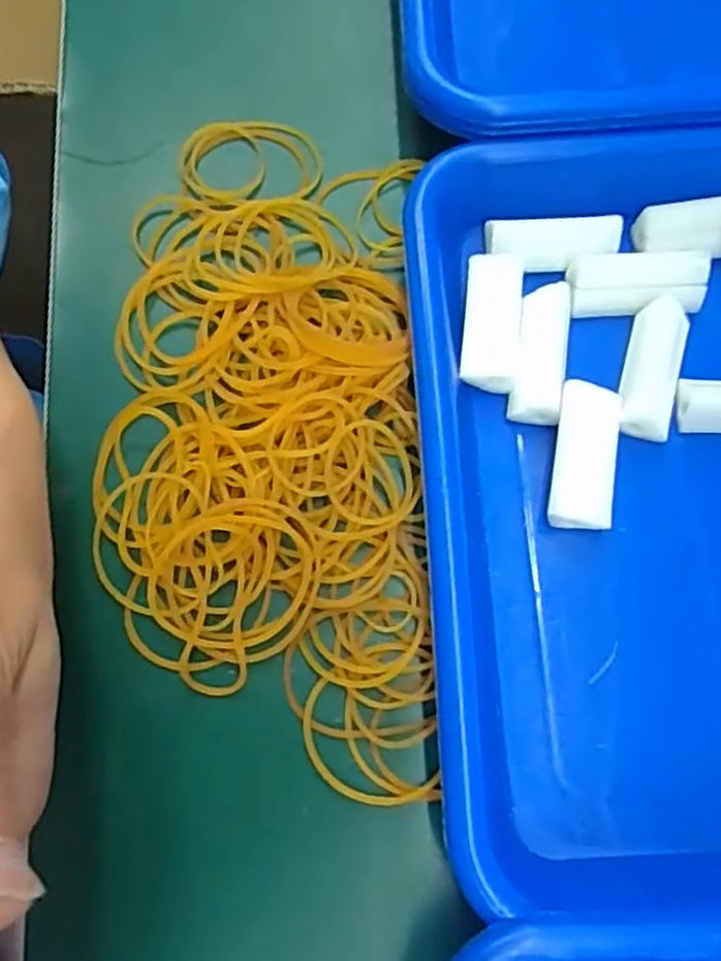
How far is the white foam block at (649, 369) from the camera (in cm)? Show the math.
Endpoints: (666, 294), (638, 438)
Physical size ≈ 4.9 cm
Size in the image = √((666 − 638)² + (438 − 294)²) = 147 px
Focal length ≈ 730 px
Depth = focal length × physical size / size in the image = 730 × 4.9 / 147 = 24.3 cm
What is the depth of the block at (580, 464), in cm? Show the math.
Endpoints: (590, 382), (578, 529)
Physical size ≈ 4.7 cm
Size in the image = √((590 − 578)² + (529 − 382)²) = 147 px
Depth = focal length × physical size / size in the image = 730 × 4.7 / 147 = 23.3 cm
